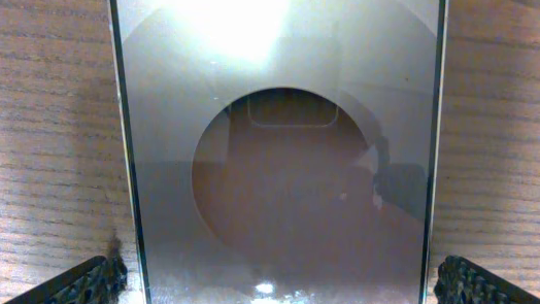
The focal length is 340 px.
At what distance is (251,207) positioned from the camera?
3.65 inches

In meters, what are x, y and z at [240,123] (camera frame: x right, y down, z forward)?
(-0.008, -0.007, 0.088)

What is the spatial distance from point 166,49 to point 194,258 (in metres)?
0.057

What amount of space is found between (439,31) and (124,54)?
0.079 meters

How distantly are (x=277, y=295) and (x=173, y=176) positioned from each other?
1.83 inches

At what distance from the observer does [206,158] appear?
0.089 m

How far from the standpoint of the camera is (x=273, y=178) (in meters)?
0.091

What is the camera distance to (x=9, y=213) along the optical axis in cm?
9.1

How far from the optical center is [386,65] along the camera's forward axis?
0.086m

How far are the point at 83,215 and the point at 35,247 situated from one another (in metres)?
0.017

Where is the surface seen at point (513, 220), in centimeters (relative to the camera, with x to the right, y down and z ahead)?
(7.3, 2.0, 9.6)

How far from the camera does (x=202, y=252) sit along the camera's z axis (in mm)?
95

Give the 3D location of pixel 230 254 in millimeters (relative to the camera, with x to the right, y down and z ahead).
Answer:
(-11, 29, 95)

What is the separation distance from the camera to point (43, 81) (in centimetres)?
8.4

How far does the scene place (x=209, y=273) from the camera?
0.096 meters

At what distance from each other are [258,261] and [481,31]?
0.086 meters

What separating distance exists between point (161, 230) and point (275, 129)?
42mm

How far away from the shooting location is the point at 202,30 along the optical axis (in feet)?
0.271
